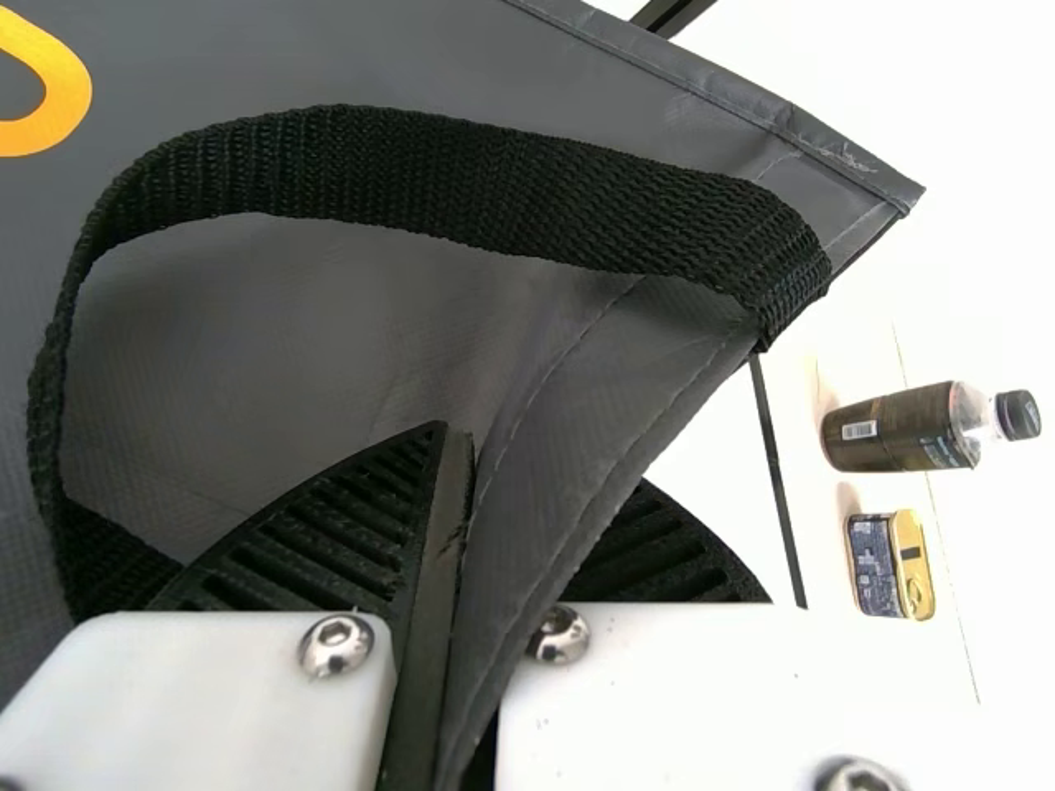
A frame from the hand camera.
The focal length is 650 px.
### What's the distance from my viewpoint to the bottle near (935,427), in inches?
That's 21.2 in.

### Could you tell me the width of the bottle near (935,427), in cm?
About 7.1 cm across.

